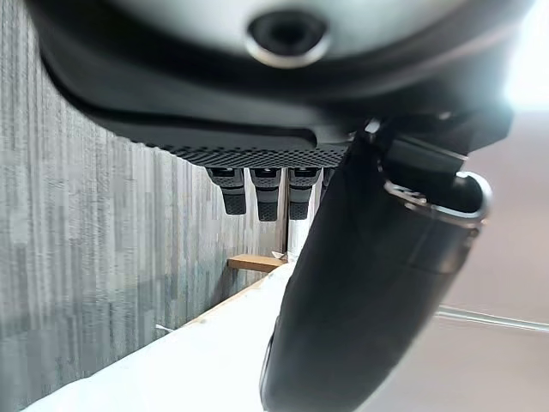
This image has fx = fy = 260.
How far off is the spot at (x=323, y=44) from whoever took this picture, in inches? I'd say 1.7 inches.
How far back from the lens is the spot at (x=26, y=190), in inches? The camera is 21.4 inches from the spot at (x=26, y=190).
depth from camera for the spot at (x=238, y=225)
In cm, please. Looks like 133.3 centimeters.
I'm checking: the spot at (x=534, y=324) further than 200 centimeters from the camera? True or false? false
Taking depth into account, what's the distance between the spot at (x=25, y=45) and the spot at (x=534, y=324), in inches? Looks like 61.3 inches.
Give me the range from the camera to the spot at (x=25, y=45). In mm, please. Roughly 507 millimeters.
